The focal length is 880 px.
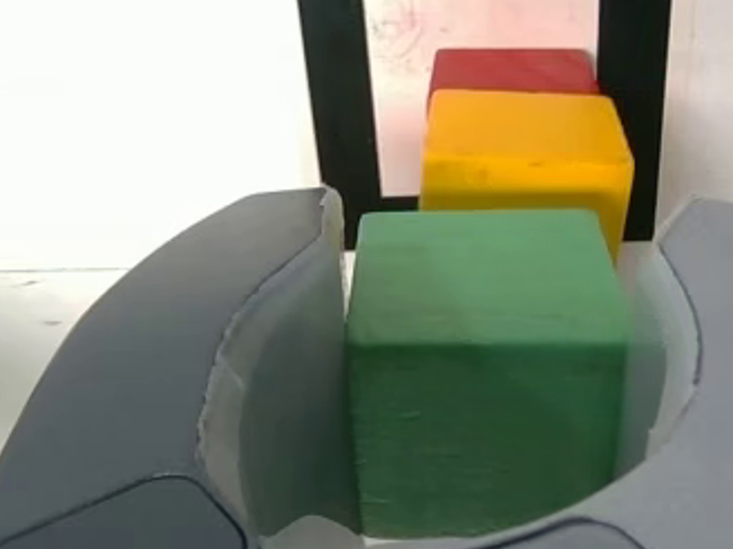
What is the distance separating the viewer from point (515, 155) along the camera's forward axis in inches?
6.77

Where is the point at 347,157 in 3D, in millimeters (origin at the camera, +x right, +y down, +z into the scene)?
(-6, -34, 256)

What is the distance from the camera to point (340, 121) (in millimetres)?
250

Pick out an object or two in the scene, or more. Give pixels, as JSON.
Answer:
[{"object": "green block", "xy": [488, 378]}]

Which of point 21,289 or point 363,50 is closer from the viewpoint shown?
point 363,50

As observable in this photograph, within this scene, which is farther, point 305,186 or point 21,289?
point 21,289

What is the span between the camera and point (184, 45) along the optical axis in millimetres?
244

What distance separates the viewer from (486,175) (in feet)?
0.566

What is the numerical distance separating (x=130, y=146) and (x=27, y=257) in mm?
59

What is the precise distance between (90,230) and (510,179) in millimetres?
158

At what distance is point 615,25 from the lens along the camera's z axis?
0.229 m

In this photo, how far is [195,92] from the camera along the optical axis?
0.823 ft

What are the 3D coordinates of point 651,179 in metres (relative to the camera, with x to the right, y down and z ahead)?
(0.081, -0.027, 0.249)

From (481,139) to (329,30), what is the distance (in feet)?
0.259

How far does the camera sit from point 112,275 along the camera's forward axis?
0.942ft

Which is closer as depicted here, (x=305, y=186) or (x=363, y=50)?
(x=363, y=50)

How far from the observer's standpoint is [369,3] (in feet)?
0.764

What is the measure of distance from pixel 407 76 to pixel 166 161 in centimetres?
7.8
